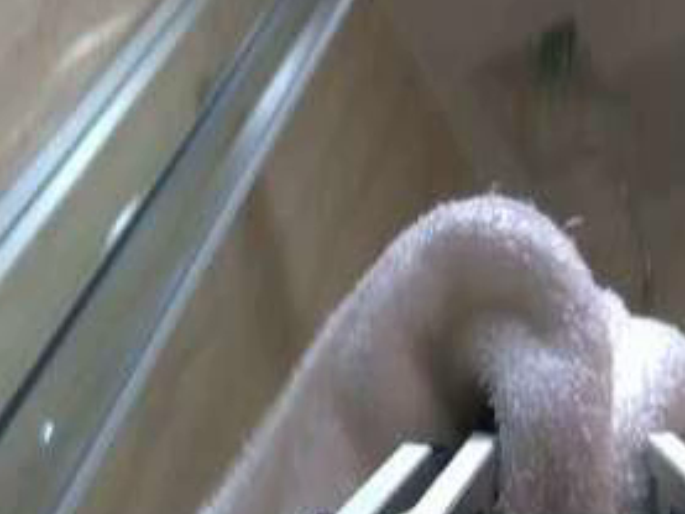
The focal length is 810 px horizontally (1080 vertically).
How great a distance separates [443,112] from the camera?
170.4 cm

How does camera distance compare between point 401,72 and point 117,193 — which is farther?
point 401,72

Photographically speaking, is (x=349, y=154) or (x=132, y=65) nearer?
(x=132, y=65)

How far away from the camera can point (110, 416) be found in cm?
57.2

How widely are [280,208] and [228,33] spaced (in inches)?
9.26

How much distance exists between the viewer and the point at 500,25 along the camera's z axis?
1535 mm

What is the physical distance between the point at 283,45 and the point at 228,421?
0.527m

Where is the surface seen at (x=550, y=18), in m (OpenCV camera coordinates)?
(0.397, -0.344, 1.484)

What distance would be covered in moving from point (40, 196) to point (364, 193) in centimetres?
60.6

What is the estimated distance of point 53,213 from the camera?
3.365 ft

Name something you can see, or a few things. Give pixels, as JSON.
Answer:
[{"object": "towel", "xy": [513, 337]}]

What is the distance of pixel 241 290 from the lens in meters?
1.265

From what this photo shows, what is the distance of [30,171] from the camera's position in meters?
1.040

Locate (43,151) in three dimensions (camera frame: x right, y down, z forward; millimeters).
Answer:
(-348, -98, 1057)

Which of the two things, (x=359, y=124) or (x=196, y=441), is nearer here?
(x=196, y=441)

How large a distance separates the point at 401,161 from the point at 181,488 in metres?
0.663

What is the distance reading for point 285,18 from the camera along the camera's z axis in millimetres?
813

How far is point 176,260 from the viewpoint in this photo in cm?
65.4
